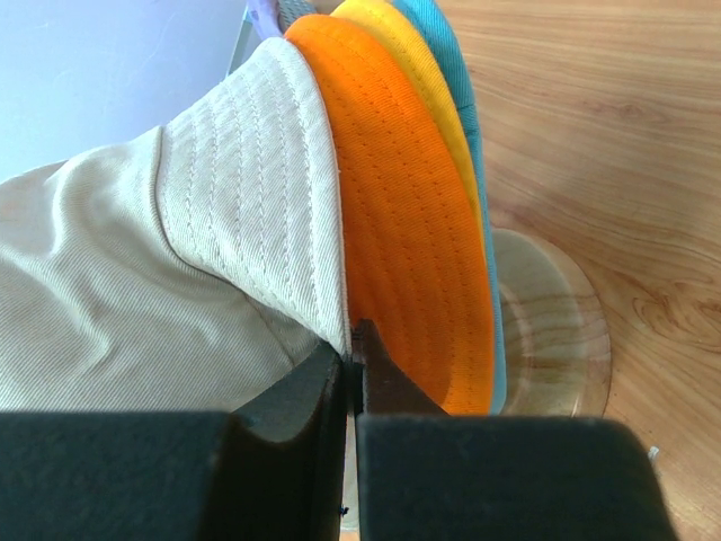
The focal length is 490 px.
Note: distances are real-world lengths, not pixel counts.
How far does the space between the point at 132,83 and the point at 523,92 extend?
2.070 feet

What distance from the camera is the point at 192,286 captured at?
135mm

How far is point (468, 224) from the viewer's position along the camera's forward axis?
135 millimetres

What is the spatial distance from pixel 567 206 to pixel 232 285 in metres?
0.211

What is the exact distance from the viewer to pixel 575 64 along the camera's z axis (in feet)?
0.921

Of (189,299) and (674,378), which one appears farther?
(674,378)

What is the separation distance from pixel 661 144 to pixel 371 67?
17.3 cm

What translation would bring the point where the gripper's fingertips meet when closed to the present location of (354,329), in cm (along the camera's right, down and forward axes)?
(0.0, -0.2, -1.6)

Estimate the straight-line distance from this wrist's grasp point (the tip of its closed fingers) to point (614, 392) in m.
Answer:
0.162

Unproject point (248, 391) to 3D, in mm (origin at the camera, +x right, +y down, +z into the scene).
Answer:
(-31, 33, 134)

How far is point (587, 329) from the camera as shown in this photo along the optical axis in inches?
9.69

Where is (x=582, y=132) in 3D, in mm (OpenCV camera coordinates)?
(127, -79, 271)

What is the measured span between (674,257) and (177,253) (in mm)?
215

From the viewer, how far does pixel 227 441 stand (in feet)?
0.116

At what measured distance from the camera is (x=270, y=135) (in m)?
0.131

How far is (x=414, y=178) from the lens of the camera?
0.441 ft

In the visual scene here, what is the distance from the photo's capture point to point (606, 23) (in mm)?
266

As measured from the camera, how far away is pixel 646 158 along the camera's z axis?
0.237 meters

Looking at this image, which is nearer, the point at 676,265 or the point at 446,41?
the point at 446,41

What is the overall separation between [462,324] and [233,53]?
0.747 meters

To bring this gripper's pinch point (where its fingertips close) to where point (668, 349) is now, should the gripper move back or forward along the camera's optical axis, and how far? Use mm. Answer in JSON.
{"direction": "forward", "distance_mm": 69}

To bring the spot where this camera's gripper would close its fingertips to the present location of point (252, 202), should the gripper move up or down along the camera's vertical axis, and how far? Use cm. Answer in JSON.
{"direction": "up", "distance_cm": 3.6}

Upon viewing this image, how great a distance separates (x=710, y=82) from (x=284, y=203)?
0.698 feet

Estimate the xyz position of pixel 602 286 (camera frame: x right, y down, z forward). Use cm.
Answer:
(12.8, 0.9, 25.1)

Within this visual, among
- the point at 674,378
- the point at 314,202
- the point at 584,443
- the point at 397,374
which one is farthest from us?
the point at 674,378

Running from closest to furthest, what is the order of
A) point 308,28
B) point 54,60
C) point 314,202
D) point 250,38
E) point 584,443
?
point 584,443 < point 314,202 < point 308,28 < point 54,60 < point 250,38

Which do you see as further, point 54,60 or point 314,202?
point 54,60
